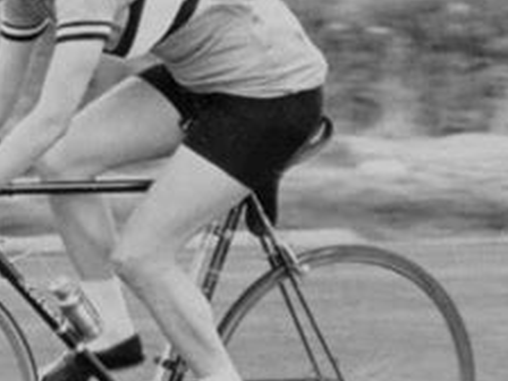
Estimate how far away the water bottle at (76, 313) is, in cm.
498.0
